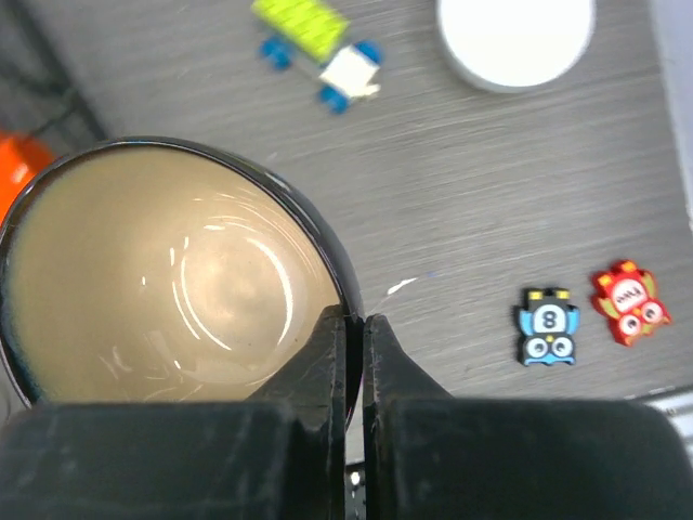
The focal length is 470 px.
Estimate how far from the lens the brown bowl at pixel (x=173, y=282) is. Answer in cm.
~17.9 cm
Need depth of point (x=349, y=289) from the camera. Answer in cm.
~13.9 cm
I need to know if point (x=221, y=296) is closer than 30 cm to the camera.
yes
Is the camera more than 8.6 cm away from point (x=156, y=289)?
yes
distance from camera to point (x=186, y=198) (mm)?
~165 mm
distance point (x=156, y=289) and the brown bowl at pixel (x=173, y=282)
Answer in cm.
~0.7 cm
